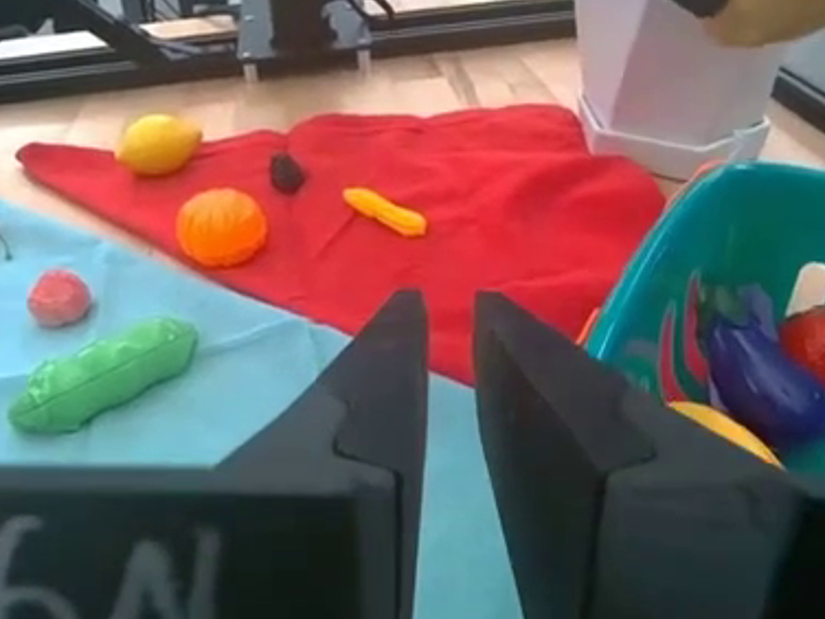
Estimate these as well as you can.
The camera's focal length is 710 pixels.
### For my lab report, what is the width of the purple eggplant? In meters, please.
~0.03 m

### Give your best guess for how wide the lemon seen at (161,141) is. In meters, please.
~0.05 m

### The green pod and the purple eggplant: which is further from the camera?
The green pod

### how wide the green pod is? In meters, please.
~0.03 m

### What is the distance between the camera and the lemon seen at (161,141)? In meters, please.
~0.51 m

